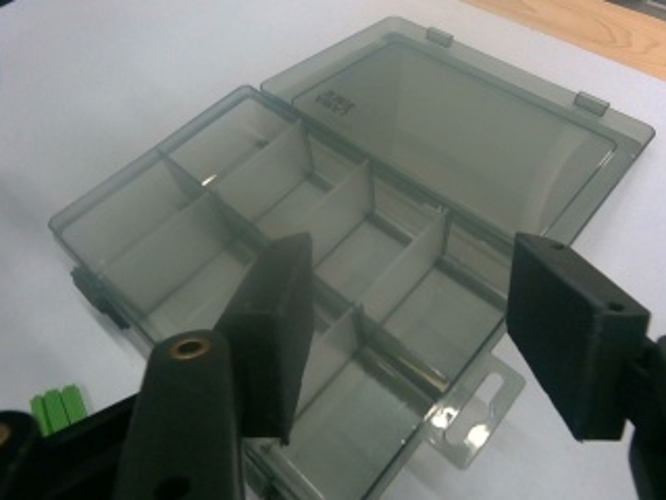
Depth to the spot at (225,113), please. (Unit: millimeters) 261 mm
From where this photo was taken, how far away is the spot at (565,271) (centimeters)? 8.2 cm
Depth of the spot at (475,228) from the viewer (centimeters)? 21.0 cm
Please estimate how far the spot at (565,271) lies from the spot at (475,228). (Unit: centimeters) 13.1 cm
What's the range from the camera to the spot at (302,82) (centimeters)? 32.3 cm
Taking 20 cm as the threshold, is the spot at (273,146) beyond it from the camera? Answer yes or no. Yes
